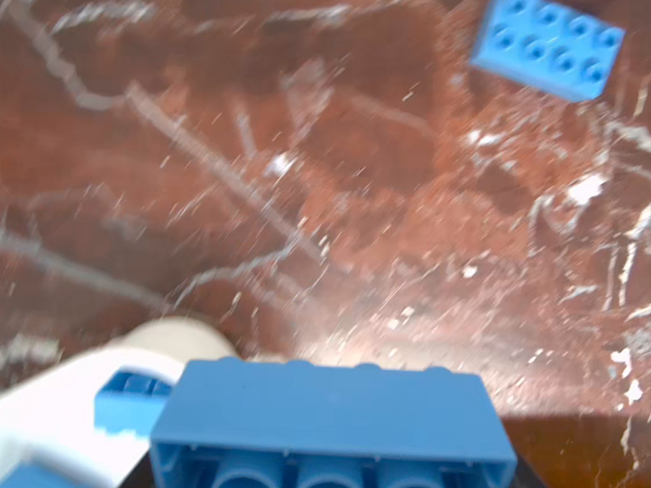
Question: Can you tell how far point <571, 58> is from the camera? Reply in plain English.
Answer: Point <571, 58> is at a depth of 18.2 cm.

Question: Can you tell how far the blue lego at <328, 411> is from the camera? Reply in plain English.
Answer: The blue lego at <328, 411> is at a depth of 7.6 cm.

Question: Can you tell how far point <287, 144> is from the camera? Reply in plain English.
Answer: Point <287, 144> is at a depth of 21.5 cm.

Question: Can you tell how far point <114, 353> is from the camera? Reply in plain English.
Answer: Point <114, 353> is at a depth of 17.0 cm.

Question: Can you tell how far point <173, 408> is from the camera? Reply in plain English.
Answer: Point <173, 408> is at a depth of 7.6 cm.

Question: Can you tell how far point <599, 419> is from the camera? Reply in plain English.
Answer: Point <599, 419> is at a depth of 24.6 cm.

